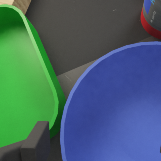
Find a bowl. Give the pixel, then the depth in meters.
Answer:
(131, 103), 0.172 meters

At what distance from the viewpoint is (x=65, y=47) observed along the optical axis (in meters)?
0.210

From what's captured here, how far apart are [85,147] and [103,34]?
13.1cm

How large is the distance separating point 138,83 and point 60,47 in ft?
0.341

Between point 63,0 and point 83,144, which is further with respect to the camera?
point 63,0

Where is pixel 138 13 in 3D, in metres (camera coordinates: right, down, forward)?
(0.072, -0.083, 0.204)

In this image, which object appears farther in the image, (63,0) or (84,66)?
(63,0)

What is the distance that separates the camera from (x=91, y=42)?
0.205 m

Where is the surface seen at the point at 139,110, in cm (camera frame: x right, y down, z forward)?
(6.1, 3.1, 16.9)

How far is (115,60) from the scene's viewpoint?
15.5 centimetres

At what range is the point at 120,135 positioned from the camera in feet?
0.545

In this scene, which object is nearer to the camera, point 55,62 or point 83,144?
point 83,144

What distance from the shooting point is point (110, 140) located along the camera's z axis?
16.6 cm

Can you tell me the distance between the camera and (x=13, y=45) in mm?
221

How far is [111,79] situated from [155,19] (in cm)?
7.6

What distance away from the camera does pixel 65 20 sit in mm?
221

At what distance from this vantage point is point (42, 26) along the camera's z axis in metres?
0.225

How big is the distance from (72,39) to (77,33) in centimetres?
1.1
